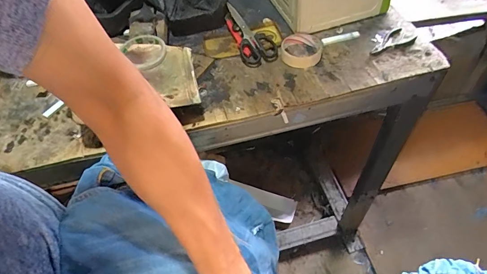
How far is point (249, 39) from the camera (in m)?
0.69
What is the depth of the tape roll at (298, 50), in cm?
66.2
